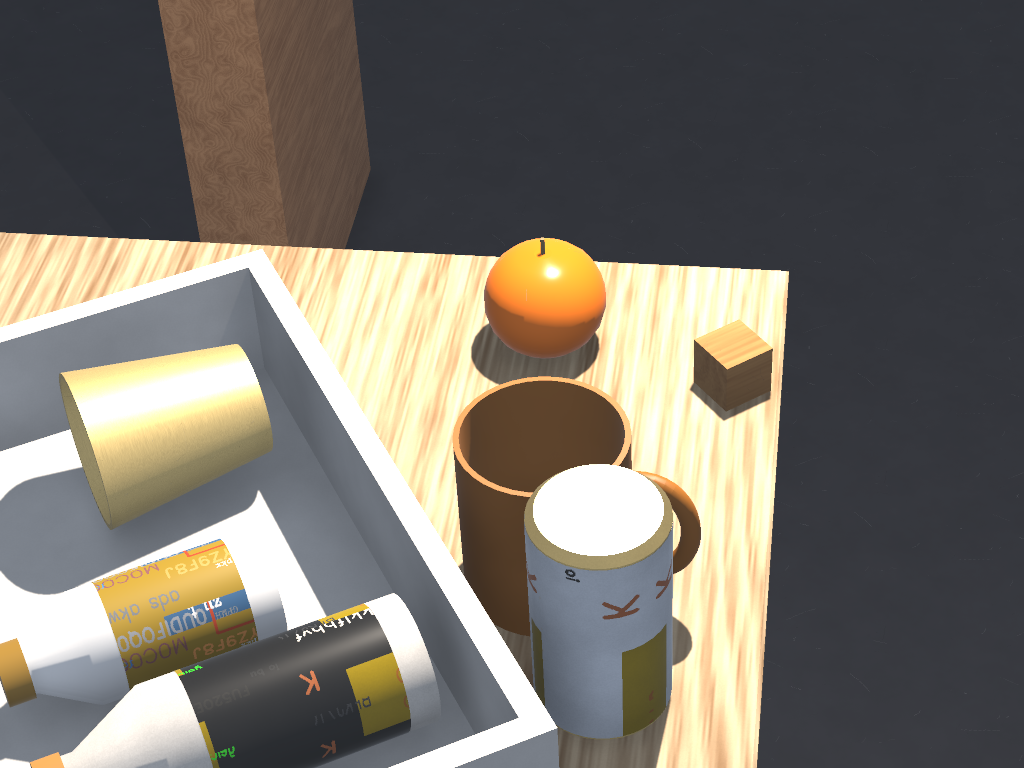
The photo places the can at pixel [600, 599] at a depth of 37 inches.
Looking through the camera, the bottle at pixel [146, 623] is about 39 inches away.
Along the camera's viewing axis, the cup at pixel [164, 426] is 42 inches out.
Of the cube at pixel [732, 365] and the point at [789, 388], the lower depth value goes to the cube at pixel [732, 365].
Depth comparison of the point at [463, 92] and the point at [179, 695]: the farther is the point at [463, 92].
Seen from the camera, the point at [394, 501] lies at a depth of 40 inches.
